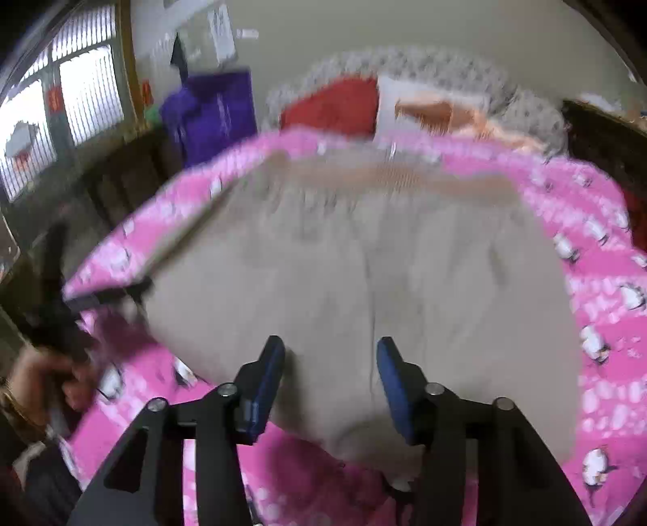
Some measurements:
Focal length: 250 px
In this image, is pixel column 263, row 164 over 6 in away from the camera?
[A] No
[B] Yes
B
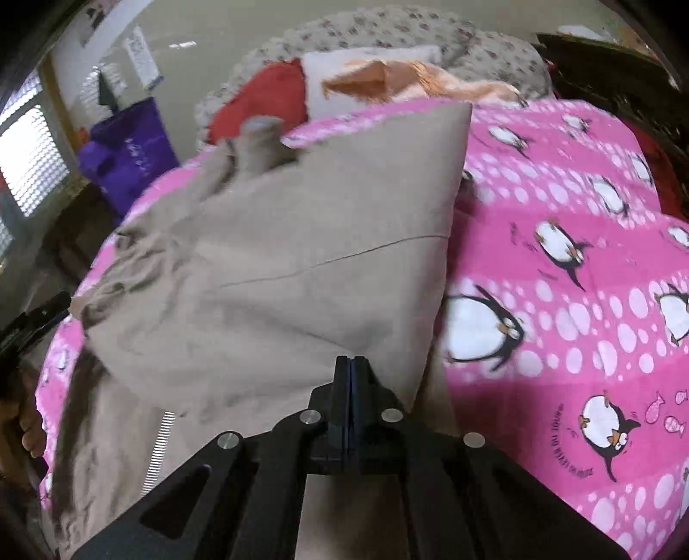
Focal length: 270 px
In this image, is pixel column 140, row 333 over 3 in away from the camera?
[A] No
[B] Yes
B
